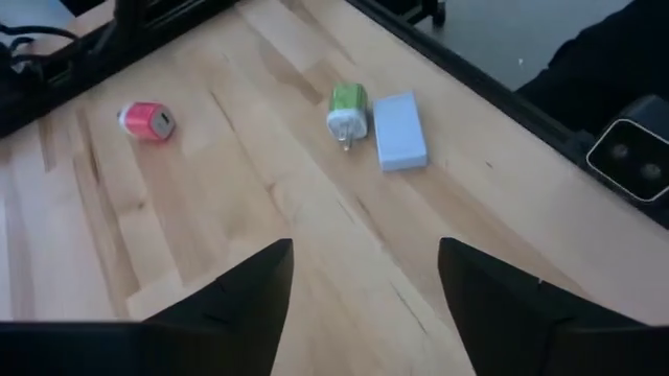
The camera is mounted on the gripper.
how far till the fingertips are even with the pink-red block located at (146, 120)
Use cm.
about 20.2cm
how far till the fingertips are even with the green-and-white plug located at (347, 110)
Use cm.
about 15.9cm
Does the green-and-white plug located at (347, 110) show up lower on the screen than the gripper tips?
no
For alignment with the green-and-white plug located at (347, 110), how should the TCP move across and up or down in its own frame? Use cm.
0.3cm to the left, 2.6cm up
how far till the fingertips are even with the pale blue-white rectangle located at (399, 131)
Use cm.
about 15.2cm
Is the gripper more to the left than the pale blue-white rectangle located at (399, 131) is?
yes
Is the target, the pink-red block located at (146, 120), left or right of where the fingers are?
left
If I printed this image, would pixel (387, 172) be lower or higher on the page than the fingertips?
higher
